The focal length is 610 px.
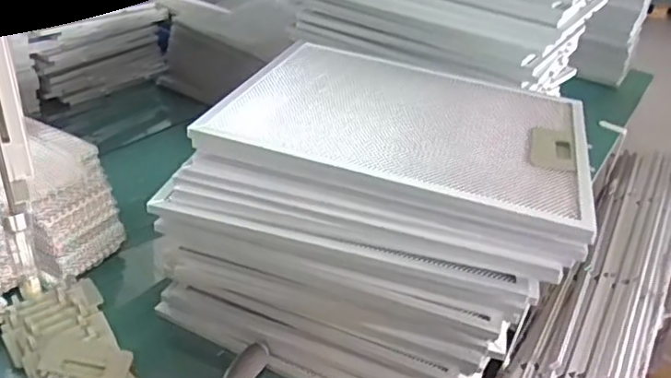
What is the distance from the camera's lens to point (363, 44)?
0.829 meters

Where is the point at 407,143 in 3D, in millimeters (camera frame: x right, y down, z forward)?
(65, -41, 553)

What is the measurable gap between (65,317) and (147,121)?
0.706 metres

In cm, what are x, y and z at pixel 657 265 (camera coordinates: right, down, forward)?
(61.3, 14.7, 116.5)

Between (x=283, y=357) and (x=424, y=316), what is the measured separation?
0.599 ft

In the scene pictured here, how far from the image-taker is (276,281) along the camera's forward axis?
64.2 centimetres

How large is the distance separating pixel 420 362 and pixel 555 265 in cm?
18.5

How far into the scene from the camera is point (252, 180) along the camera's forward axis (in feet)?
1.743

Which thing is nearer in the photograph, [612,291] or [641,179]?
[612,291]

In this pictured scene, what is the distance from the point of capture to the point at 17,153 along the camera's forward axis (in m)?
0.338

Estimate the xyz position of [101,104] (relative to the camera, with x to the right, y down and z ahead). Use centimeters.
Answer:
(-45.9, -16.6, 120.2)

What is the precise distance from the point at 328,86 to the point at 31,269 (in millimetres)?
402

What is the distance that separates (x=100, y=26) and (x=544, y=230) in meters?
0.978

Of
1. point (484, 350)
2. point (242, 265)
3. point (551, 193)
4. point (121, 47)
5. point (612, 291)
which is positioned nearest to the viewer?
point (551, 193)

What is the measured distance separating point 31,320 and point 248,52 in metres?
0.639

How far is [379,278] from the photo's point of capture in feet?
1.907

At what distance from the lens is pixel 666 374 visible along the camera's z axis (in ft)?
3.838

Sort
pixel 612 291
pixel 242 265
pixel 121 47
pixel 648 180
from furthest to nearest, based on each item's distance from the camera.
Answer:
pixel 648 180 > pixel 121 47 > pixel 612 291 > pixel 242 265

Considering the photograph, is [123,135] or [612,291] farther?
[123,135]

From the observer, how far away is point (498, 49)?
73.7 centimetres

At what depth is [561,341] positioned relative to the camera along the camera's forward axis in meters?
0.960

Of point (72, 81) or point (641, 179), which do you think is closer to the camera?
point (72, 81)

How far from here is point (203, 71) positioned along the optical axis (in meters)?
1.202
